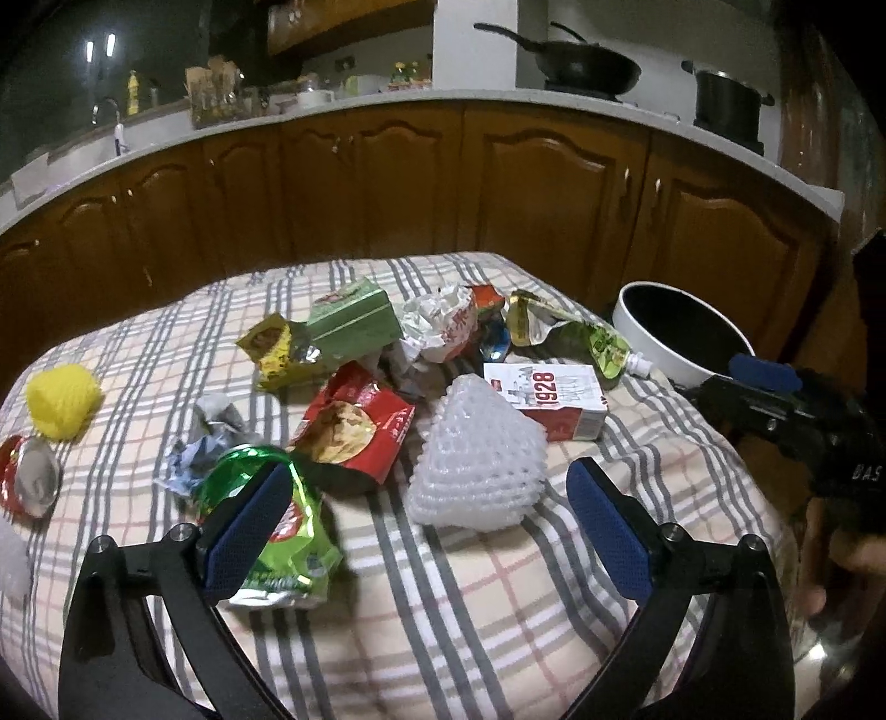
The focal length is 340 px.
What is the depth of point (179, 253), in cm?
102.1
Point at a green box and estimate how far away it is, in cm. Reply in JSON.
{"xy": [352, 323], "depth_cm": 18.6}
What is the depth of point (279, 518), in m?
0.093
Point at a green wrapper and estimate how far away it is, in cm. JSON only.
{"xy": [290, 573], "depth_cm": 11.9}
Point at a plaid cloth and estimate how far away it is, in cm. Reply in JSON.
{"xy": [435, 623], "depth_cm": 13.0}
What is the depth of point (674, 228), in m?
0.532
